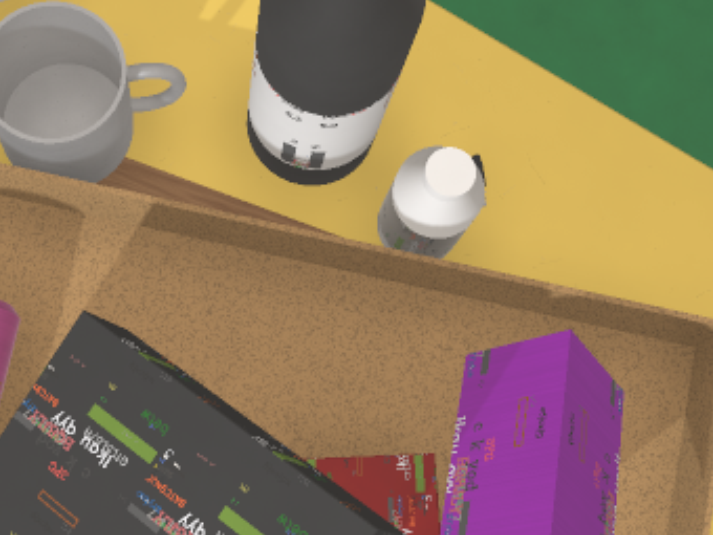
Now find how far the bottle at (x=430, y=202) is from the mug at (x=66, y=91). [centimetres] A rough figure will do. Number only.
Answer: 27
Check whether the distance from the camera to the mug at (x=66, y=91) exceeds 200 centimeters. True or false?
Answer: false
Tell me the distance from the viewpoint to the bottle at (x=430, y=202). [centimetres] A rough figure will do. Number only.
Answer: 91
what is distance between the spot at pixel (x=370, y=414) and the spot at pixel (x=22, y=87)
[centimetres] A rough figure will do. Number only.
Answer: 32
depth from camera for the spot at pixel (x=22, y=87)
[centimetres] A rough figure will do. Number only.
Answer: 102
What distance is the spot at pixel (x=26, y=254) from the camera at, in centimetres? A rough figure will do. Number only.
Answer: 99
